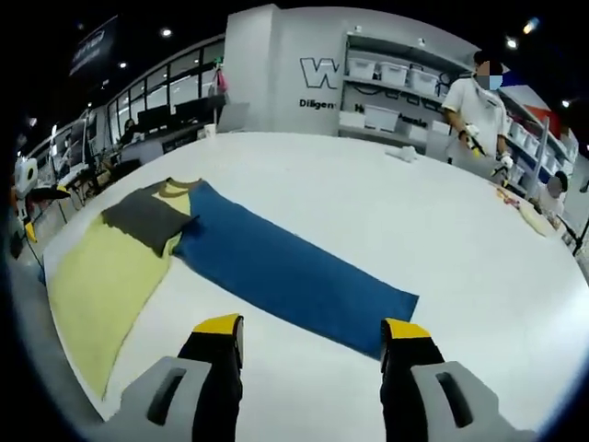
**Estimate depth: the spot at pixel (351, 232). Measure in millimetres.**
~287 mm.

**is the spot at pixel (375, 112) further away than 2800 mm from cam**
No.

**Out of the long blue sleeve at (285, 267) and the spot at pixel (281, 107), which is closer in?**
The long blue sleeve at (285, 267).

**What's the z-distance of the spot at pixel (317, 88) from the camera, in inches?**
~81.2 in.

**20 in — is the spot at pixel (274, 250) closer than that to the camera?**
Yes.

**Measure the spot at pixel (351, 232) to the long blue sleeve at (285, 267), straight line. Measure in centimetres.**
~11.7 cm.

